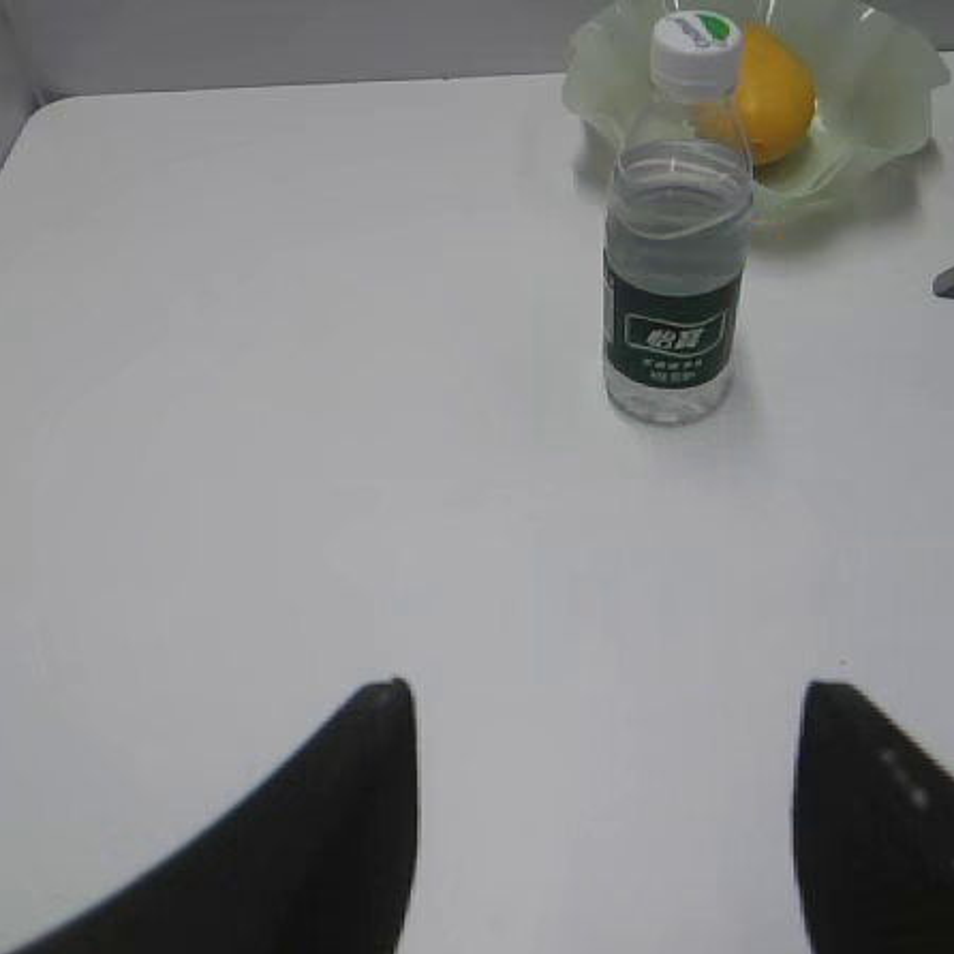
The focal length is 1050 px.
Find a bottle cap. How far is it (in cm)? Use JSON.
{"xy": [696, 43], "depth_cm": 36.3}
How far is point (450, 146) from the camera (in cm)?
64.2
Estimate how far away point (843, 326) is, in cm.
52.4
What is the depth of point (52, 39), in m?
0.659
